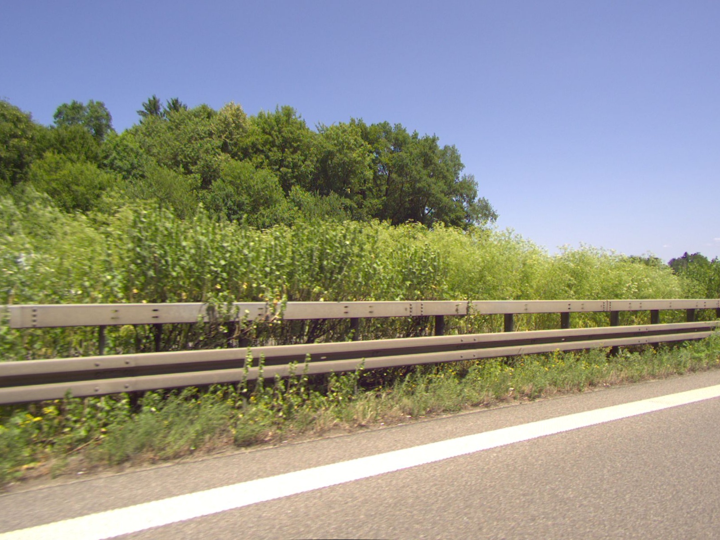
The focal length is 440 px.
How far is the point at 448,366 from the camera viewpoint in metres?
5.42

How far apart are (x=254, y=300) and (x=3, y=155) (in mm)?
37880

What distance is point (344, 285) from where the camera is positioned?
17.0 feet

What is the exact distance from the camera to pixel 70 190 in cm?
2949

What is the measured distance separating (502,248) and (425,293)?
2192 millimetres

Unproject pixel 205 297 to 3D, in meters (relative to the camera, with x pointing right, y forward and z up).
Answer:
(-1.69, 4.76, -0.29)

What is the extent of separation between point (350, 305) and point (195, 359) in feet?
5.92

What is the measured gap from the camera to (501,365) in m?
5.89

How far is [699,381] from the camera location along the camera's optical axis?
6.68m

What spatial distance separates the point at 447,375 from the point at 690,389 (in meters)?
3.44

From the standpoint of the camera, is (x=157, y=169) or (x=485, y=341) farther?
(x=157, y=169)

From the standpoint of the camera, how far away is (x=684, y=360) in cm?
772

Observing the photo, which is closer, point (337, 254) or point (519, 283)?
point (337, 254)

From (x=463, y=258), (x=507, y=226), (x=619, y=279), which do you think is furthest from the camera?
(x=619, y=279)

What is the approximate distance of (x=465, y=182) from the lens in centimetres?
7071

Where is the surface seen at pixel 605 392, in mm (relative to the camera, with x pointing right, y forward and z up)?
(3146, 5783, -1509)

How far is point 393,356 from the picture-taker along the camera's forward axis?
16.6 ft

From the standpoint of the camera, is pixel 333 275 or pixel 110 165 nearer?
pixel 333 275

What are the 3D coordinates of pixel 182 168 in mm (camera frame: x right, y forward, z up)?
(-14787, 36478, 8137)

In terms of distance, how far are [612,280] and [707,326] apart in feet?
6.77

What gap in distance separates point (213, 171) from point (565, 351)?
34.6m

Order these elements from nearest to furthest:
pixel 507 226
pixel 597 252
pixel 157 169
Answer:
1. pixel 507 226
2. pixel 597 252
3. pixel 157 169

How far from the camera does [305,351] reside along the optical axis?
14.8 ft
